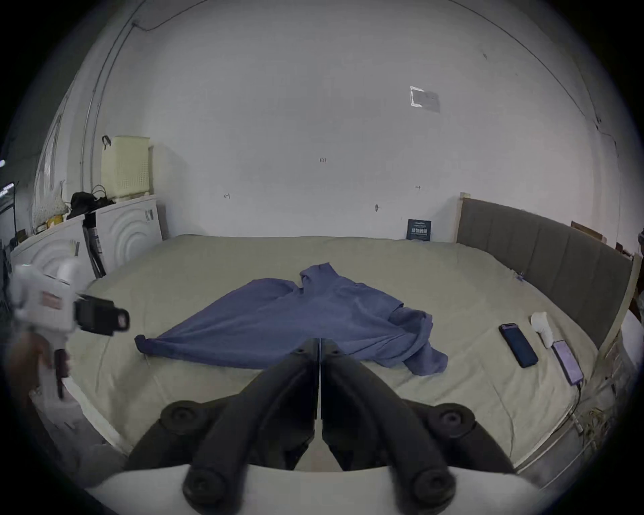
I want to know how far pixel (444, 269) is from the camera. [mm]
675 mm from the camera.
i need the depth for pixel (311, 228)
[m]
About 1.185 m from the camera.
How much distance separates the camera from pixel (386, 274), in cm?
65.4 cm or so.
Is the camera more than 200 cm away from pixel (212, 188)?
No
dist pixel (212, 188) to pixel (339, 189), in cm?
It comes to 84.4 cm.
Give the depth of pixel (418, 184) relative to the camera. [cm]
Pixel (418, 184) sits about 106.4 cm away.
